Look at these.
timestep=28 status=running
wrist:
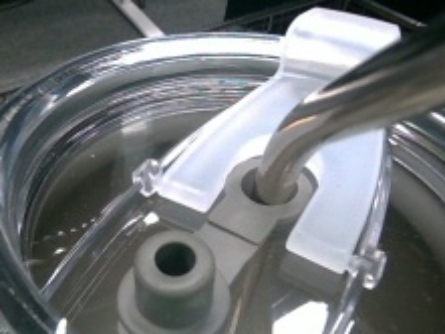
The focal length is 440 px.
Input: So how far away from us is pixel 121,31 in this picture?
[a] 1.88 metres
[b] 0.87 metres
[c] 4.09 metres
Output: a
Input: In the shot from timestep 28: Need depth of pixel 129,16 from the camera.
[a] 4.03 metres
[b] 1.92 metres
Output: b
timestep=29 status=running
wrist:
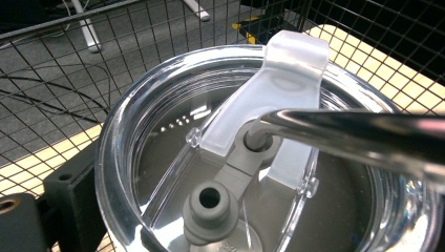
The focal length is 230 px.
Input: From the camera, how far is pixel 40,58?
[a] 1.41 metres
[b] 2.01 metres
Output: a
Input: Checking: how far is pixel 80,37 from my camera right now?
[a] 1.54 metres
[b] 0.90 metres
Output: a
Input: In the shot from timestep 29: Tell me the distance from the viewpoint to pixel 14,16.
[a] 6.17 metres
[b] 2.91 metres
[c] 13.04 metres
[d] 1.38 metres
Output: d
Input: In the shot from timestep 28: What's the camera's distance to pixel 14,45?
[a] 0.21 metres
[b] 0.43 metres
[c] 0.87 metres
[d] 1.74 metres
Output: d
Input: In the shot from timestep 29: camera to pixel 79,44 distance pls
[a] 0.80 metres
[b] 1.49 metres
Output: b
